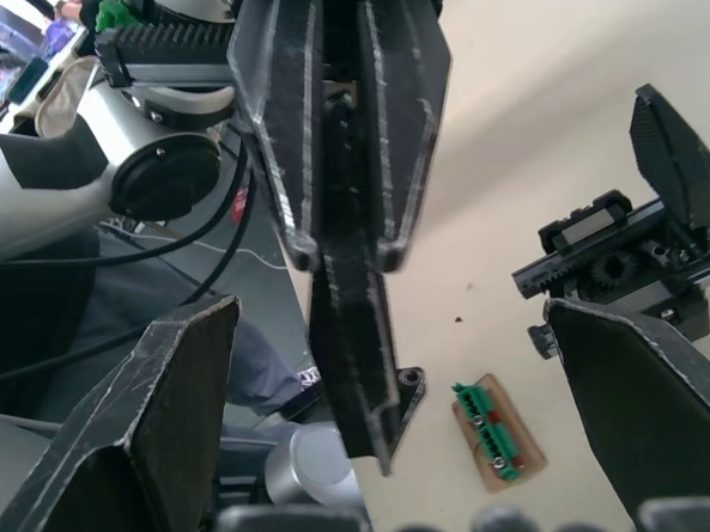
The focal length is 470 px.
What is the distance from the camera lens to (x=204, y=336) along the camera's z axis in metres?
0.081

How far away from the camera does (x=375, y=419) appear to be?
0.288 feet

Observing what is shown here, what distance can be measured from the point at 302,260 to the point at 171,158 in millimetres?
212

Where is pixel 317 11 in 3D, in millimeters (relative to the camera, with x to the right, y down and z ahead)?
(-7, -47, 85)

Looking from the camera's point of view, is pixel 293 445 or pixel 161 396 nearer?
pixel 161 396

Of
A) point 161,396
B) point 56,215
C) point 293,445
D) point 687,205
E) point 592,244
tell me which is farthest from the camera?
point 293,445

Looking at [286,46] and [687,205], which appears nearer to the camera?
[286,46]

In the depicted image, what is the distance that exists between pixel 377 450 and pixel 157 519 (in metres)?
0.041

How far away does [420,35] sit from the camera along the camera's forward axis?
84 mm

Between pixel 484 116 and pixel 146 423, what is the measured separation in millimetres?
325

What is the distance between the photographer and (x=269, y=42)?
0.081 metres

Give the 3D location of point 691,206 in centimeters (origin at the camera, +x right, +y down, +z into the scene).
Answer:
(11.0, -1.9, 14.9)

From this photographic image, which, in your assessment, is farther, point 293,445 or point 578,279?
point 293,445

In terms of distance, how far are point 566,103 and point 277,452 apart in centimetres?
37.6

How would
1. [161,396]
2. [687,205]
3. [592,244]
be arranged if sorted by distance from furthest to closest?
[592,244]
[687,205]
[161,396]

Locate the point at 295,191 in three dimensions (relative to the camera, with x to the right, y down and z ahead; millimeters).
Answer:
(-9, -11, 71)

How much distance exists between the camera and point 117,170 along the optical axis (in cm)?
25.2

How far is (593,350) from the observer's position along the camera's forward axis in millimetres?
85

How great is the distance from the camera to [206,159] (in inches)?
10.58

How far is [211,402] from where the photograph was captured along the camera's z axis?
0.269 feet

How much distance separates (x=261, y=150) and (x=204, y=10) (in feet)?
0.501

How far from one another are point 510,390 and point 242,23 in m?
0.214

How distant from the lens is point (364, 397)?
8.6cm
